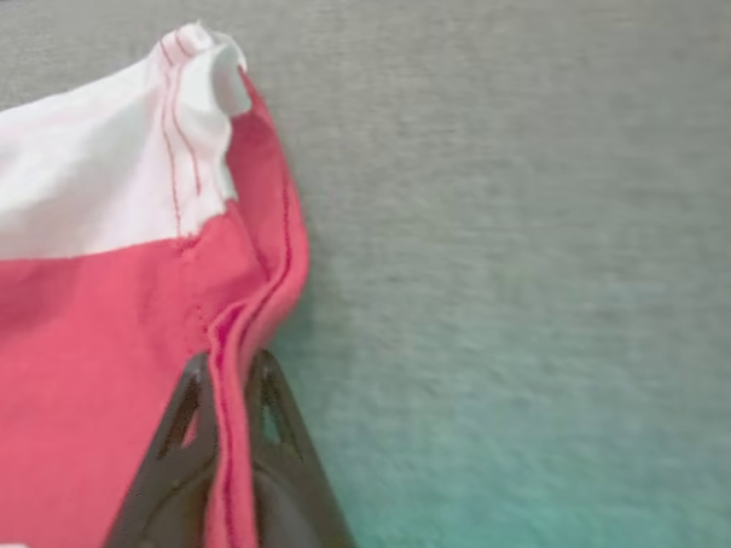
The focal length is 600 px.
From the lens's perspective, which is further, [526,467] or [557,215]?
[557,215]

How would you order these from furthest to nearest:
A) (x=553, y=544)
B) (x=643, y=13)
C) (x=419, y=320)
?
(x=643, y=13) → (x=419, y=320) → (x=553, y=544)

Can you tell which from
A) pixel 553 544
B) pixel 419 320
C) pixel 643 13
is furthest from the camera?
pixel 643 13

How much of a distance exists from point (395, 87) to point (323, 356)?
0.075 metres

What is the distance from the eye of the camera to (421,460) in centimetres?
10.3

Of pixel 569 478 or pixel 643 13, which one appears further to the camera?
pixel 643 13

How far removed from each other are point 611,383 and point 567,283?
0.067ft

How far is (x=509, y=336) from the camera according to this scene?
0.380ft

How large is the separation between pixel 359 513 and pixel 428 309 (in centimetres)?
4.1

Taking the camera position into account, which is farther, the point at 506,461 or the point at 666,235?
the point at 666,235

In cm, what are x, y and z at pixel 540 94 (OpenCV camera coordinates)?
(3.8, -4.0, 15.1)

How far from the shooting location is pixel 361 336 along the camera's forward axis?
4.54 inches

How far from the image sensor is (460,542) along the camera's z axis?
0.318 ft

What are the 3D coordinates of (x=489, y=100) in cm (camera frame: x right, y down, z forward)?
(2.7, -3.9, 15.0)

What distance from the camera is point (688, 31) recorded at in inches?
6.40

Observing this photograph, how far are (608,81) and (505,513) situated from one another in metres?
0.102

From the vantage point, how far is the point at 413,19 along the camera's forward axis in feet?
0.556

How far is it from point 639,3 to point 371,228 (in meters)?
0.096

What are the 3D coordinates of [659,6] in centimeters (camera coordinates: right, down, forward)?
(7.0, -6.5, 16.9)

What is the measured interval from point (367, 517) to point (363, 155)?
80 mm

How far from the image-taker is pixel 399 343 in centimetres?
11.5

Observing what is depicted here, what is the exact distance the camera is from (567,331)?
0.117m

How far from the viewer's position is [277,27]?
0.170m
